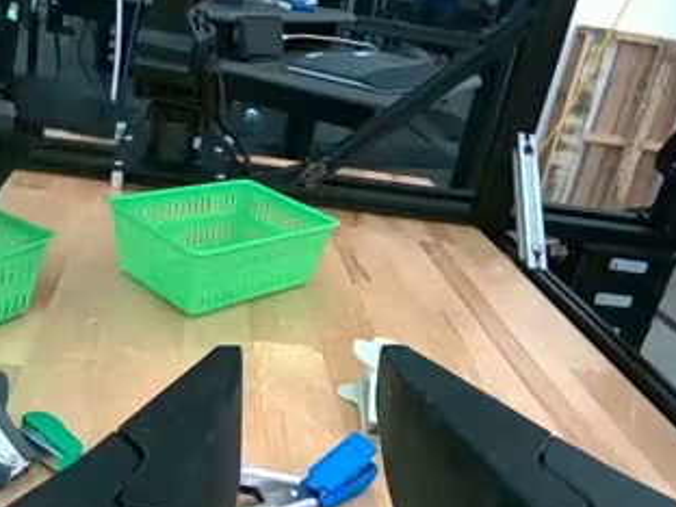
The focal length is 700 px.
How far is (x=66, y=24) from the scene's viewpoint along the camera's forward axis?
1.37 meters

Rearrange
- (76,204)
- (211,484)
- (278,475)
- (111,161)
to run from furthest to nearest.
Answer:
(111,161) → (76,204) → (278,475) → (211,484)

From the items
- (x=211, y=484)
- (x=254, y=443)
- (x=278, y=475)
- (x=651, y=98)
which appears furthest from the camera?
(x=651, y=98)

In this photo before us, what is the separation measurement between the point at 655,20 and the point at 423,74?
2.40 metres

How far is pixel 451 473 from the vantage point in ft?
0.26

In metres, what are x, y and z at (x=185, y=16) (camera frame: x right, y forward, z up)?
(-0.147, 0.655, 0.227)

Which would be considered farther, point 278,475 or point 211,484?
point 278,475

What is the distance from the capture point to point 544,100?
76.6cm

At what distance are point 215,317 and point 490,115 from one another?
0.43m

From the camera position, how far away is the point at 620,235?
0.84m

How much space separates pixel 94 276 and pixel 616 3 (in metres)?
3.25

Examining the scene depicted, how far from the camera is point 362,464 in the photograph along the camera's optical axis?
13.86 inches

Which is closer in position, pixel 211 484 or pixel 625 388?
pixel 211 484

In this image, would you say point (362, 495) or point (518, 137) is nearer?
point (362, 495)

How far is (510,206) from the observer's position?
2.634 ft

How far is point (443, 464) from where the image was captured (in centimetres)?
8.1

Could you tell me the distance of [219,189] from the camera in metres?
0.61

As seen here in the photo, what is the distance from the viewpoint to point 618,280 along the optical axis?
2.828ft

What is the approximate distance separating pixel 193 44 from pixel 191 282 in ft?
0.95

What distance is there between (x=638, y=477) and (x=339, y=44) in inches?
48.02

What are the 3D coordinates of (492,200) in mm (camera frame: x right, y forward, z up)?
(167, 804, 59)

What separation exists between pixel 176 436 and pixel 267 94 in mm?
1106

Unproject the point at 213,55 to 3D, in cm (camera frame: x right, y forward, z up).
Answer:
(-12.8, 70.2, 20.2)
